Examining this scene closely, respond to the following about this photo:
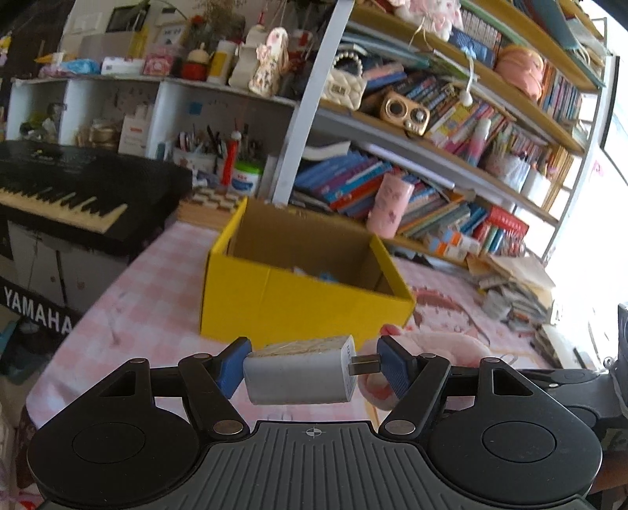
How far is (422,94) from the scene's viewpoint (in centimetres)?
67.0

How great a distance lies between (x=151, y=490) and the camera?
0.04m

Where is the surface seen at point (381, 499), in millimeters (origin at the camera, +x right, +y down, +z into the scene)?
(12, 40, 39)

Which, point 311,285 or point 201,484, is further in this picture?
point 311,285

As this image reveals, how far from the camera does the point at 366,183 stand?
79.0 centimetres

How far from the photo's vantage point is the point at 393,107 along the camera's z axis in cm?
63.4

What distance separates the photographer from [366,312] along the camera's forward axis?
323mm

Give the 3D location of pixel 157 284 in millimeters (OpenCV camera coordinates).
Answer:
(-229, 21, 383)

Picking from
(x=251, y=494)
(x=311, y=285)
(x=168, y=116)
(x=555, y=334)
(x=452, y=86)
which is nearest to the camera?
(x=251, y=494)

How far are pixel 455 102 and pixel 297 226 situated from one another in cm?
63.0

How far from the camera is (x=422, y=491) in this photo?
39 millimetres

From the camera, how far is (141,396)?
6.5cm

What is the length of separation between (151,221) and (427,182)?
0.73m

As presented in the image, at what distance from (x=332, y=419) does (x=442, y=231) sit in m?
0.71

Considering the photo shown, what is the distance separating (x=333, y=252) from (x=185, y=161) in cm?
57.9

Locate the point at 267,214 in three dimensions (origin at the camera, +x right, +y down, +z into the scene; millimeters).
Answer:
(-80, -92, 478)

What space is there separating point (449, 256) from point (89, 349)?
35.83 inches

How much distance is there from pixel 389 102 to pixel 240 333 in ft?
2.08

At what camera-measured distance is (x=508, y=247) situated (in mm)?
839

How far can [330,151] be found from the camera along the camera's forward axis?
0.71 meters

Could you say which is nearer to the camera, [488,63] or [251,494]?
[251,494]

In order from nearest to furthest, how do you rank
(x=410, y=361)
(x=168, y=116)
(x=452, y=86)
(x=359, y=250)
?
1. (x=410, y=361)
2. (x=359, y=250)
3. (x=452, y=86)
4. (x=168, y=116)

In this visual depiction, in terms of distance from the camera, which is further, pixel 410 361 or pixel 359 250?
pixel 359 250
